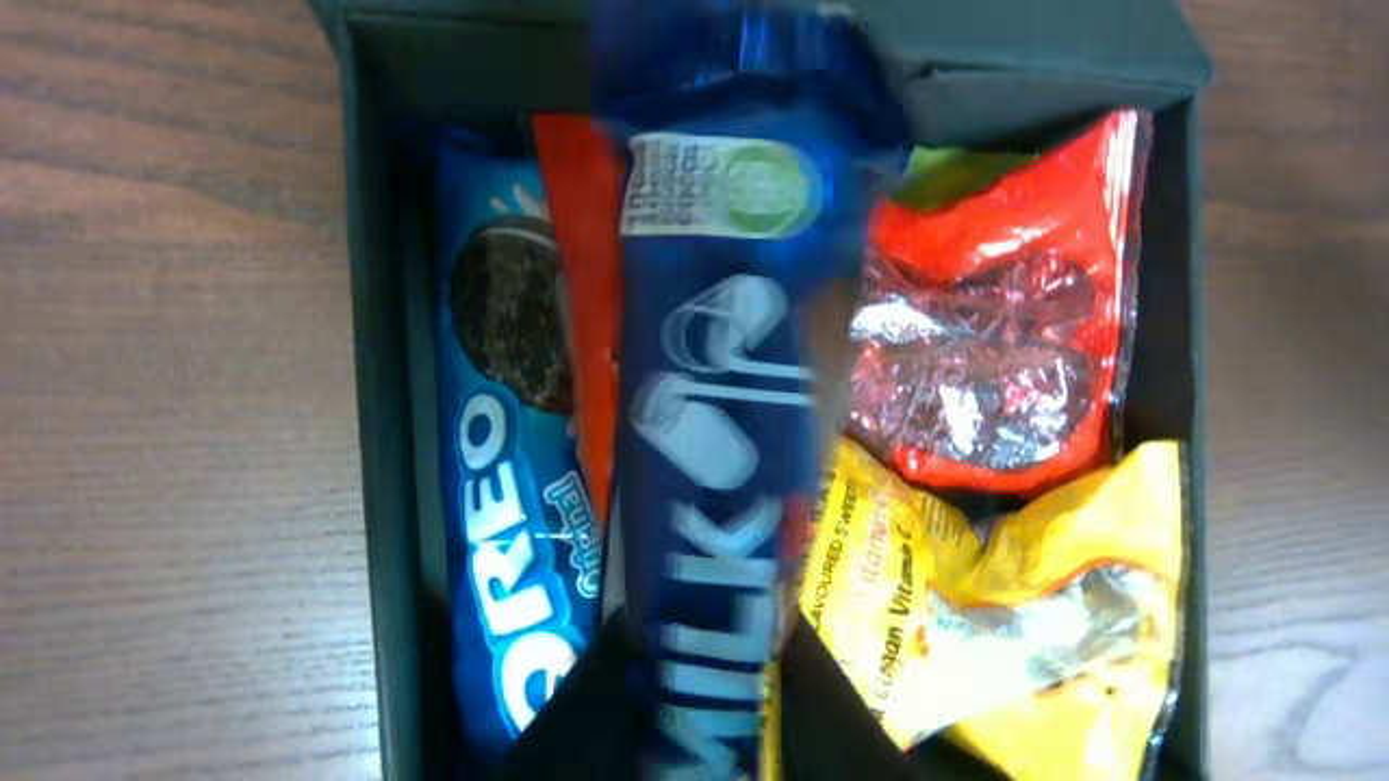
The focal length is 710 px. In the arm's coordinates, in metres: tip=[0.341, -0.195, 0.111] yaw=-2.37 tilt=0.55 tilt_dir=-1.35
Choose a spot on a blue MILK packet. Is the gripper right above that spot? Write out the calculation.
Blue MILK packet: at (706, 391)
Going straight down, the gripper lands at: (693, 641)
Error right in the picture ≈ -0.008 m
Error up in the picture ≈ 0.034 m
Picture right, in the arm's axes = (cos(yaw), sin(yaw)) = (cos(-2.37), sin(-2.37)) = (-0.717, -0.697)
Picture up, in the arm's axes = (-sin(yaw), cos(yaw)) = (0.697, -0.717)
Move = error right × picture right + error up × picture up = -0.008 × (-0.717, -0.697) + 0.034 × (0.697, -0.717) = (0.029, -0.019) m
Goal = tip + move = (0.341, -0.195) + (0.029, -0.019) = (0.370, -0.214) m
Length of the move = √(0.029² + (-0.019)²) = 0.035 m
Lined up (within 0.02 m)? 0.035 ≥ 0.02, so no
